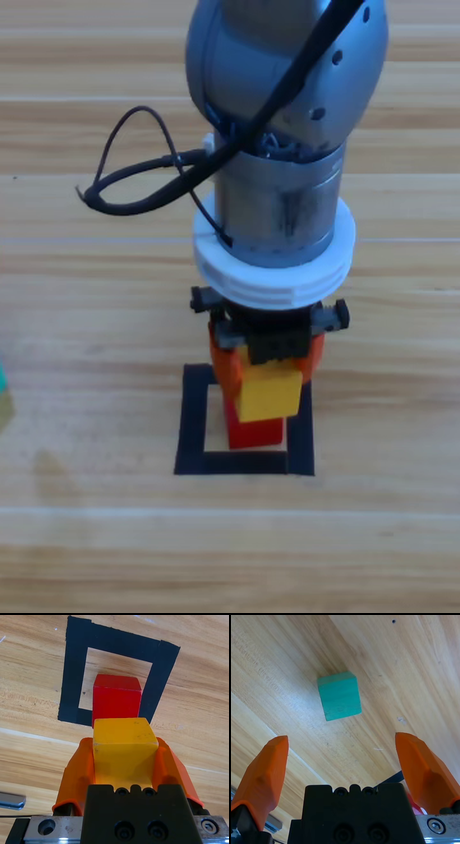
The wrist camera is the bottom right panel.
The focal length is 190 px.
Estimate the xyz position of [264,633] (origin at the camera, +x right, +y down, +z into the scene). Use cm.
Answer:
(-8.6, -10.2, 19.3)

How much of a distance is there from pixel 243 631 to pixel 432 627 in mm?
207

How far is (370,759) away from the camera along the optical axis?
0.286 metres

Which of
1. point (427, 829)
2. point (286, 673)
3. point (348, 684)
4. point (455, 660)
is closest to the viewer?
point (427, 829)

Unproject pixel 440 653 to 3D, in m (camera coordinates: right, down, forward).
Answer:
(0.113, -0.091, 0.233)

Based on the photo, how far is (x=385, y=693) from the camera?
0.244 meters

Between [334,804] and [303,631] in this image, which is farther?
[303,631]

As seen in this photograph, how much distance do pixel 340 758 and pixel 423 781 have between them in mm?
180

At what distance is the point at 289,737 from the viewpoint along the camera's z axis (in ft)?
0.819

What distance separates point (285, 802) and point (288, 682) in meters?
0.197

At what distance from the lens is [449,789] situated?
0.300 feet

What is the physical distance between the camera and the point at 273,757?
105mm

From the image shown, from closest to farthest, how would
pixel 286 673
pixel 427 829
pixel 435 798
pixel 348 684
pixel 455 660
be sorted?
pixel 427 829 → pixel 435 798 → pixel 348 684 → pixel 286 673 → pixel 455 660

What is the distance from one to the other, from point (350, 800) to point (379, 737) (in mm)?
203

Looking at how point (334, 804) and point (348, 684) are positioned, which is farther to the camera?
point (348, 684)

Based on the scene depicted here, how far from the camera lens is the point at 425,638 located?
0.730 feet

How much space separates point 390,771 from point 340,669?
6.94 inches

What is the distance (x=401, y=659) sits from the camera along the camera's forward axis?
9.00 inches

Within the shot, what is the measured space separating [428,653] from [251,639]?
0.665 feet

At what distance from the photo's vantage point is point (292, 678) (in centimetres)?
21.7

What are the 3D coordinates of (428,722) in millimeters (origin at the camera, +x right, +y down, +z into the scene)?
(116, -10, 272)

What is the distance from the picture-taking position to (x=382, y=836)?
2.53 inches
